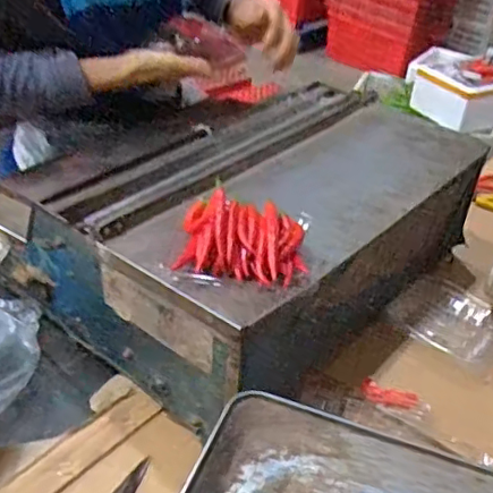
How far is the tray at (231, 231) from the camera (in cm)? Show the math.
Opposite edges: (182, 223), (301, 246)
Actual span ≈ 10.7 cm
Apparent span = sqrt((301 - 182)^2 + (246 - 223)^2) = 121 px
Focal length ≈ 640 px
Distance = focal length * actual span / apparent span = 640 * 10.7 / 121 = 56.6 cm
